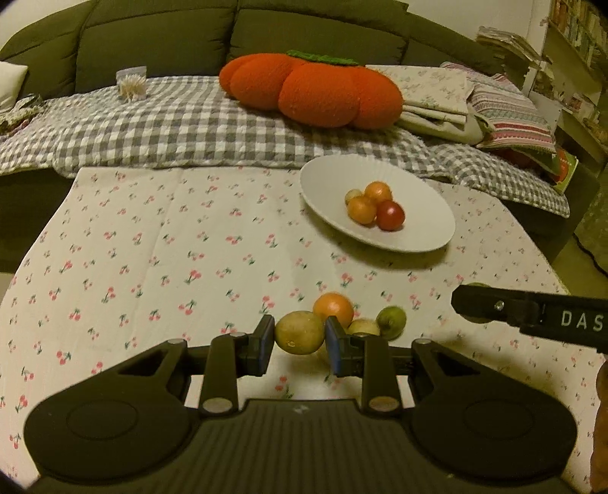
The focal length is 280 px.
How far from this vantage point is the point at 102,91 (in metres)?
0.603

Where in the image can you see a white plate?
(426, 228)

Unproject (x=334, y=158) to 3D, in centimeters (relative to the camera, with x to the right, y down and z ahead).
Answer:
(5.0, -14.2, 39.7)

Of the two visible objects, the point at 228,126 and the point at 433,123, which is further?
the point at 433,123

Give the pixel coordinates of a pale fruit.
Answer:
[364, 327]

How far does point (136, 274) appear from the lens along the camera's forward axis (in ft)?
0.796

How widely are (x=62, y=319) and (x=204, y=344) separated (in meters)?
0.146

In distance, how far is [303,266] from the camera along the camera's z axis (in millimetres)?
283

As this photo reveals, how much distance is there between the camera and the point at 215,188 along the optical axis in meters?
0.368

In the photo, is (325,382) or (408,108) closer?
(325,382)

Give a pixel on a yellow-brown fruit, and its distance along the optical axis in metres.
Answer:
(299,331), 0.143 metres

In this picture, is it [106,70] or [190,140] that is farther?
[106,70]

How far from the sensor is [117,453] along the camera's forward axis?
1.46 inches

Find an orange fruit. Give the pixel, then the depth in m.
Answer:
(378,191), 0.351 m

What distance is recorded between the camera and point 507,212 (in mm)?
442

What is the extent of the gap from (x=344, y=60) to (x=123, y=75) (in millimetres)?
460

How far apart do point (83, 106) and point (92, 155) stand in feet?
1.187

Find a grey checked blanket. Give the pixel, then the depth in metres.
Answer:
[171,125], 0.378 metres

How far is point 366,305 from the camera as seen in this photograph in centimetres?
26.2

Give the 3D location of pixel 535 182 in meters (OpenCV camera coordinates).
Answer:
(0.672, -0.209, 0.581)

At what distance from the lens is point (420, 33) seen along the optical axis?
0.727 metres

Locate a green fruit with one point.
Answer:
(391, 321)

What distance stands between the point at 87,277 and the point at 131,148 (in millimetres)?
233
